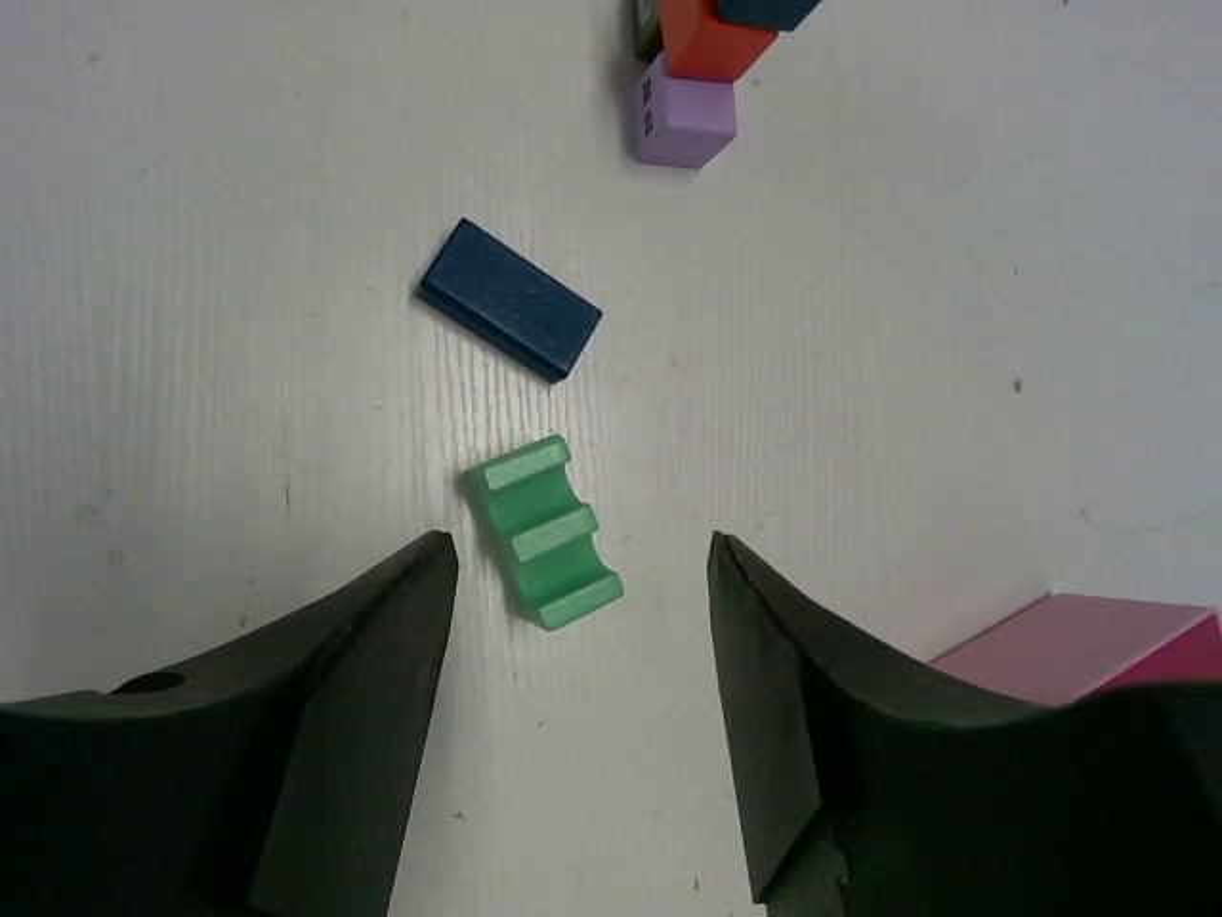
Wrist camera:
The longest visible dimension of the green block at (541, 526) is 5.8 centimetres.
The longest visible dimension of the blue block at (482, 285) is 5.9 centimetres.
The physical width of the green block at (541, 526) comes out to 3.4 centimetres.
A gripper closing on the blue block at (482, 285) needs an opening of about 3.2 centimetres.
